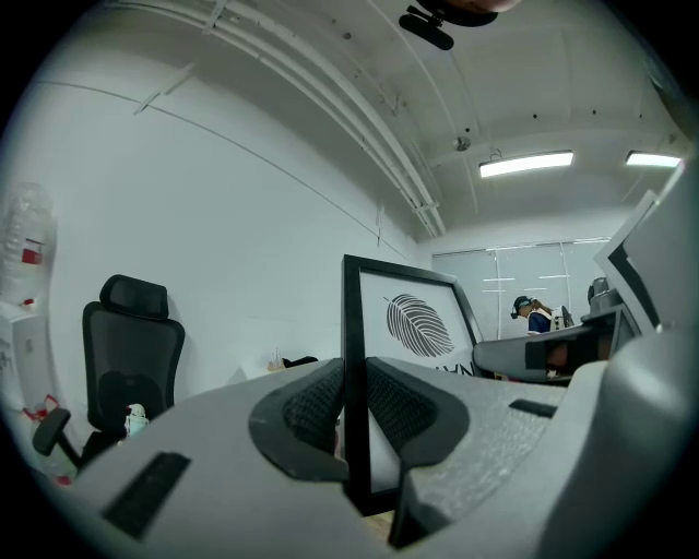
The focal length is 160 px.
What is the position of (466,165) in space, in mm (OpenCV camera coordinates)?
(1463, -1416, 1570)

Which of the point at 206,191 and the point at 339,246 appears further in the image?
the point at 339,246

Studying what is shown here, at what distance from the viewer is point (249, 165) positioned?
0.925 m

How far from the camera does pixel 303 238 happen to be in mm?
1264

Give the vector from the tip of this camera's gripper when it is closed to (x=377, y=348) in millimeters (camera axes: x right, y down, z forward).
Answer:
(14, 4, 17)

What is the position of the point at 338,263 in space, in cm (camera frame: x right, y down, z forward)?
(-11.3, -13.6, 153.5)

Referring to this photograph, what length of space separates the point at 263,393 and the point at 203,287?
3.432ft

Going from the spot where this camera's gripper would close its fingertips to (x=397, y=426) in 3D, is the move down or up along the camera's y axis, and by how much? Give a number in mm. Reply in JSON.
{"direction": "down", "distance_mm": 29}

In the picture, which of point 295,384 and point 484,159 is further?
point 484,159

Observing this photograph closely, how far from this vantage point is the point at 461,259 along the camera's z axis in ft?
8.345

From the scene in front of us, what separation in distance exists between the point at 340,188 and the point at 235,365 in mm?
1780

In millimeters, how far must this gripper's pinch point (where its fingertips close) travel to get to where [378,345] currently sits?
24

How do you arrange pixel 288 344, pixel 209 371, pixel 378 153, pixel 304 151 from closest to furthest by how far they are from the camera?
pixel 209 371, pixel 288 344, pixel 304 151, pixel 378 153

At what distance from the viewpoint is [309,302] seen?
1289 mm

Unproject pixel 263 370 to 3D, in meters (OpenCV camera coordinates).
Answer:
(-0.535, 0.575, 0.876)

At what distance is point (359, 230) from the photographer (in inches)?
71.04

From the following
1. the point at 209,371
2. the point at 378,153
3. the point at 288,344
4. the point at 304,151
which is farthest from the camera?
the point at 378,153

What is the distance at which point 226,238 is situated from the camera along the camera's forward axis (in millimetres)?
852

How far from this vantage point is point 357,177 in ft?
6.015

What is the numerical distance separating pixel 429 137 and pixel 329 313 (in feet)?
9.371

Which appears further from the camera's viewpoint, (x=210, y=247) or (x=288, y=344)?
(x=288, y=344)

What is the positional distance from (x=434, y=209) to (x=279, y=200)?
208.1 centimetres

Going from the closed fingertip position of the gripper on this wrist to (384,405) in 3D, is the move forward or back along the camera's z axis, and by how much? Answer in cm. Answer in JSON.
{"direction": "back", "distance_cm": 2.6}

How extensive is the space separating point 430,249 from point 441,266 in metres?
0.400

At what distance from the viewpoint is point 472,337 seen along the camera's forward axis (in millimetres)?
147

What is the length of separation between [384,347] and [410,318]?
37mm

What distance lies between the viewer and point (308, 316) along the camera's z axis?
1269 millimetres
